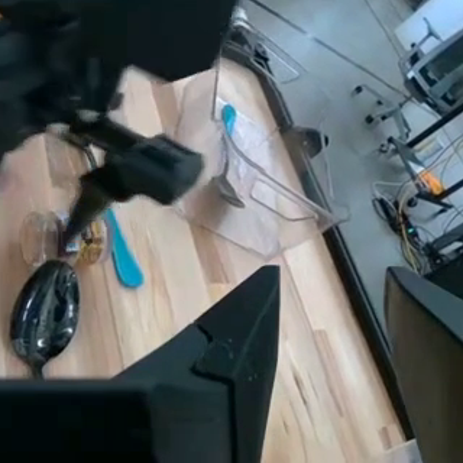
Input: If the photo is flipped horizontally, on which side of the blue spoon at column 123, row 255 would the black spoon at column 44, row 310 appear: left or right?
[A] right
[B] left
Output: A
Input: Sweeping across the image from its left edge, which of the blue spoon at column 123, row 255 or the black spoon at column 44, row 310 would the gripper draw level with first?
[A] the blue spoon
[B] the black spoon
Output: B
